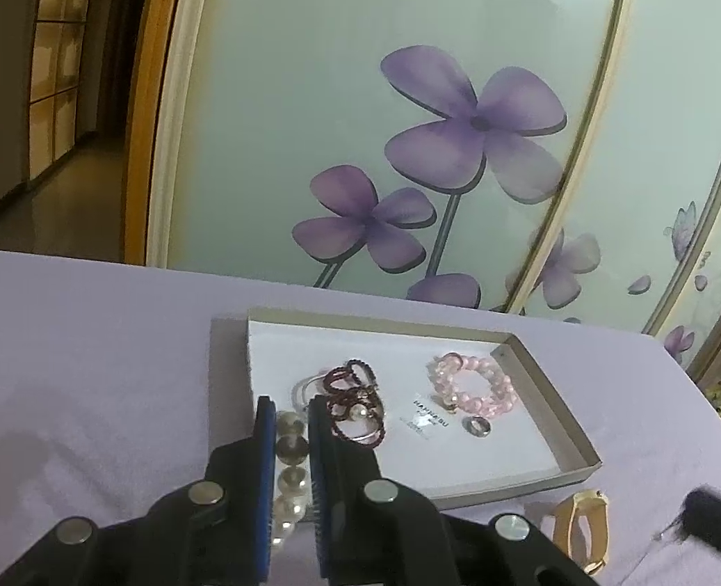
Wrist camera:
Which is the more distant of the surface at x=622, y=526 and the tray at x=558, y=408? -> tray at x=558, y=408
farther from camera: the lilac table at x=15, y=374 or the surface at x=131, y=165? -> surface at x=131, y=165
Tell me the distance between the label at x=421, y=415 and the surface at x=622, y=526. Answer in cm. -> 22.8
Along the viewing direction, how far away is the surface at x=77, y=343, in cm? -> 28.4
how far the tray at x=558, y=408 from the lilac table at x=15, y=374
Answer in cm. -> 47.6
